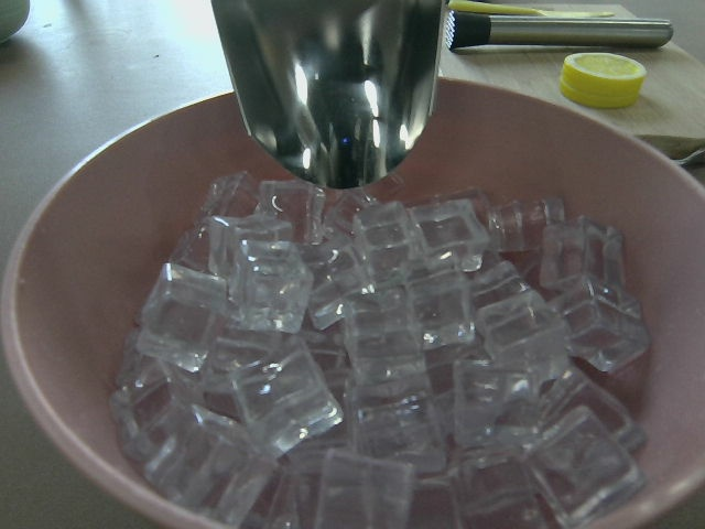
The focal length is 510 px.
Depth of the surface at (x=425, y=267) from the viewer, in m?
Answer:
About 0.184 m
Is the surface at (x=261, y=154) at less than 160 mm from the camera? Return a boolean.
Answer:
False
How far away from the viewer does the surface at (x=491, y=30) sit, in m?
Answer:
About 0.462 m
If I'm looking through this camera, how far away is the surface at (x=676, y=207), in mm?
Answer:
About 167 mm
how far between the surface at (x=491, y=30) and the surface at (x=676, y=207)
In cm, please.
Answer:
About 35.4 cm
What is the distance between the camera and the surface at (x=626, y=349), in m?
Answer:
About 0.165 m
